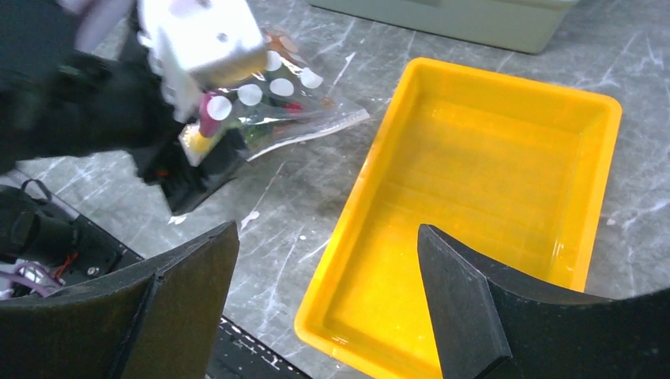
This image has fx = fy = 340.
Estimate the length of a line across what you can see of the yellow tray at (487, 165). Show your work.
Actual span: about 24.4 cm
Edges: (359, 178), (585, 279)
Span in pixels = sqrt((585 - 359)^2 + (279 - 178)^2) = 248 px
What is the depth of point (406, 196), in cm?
44.4
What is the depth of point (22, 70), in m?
0.122
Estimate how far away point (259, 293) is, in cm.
43.5
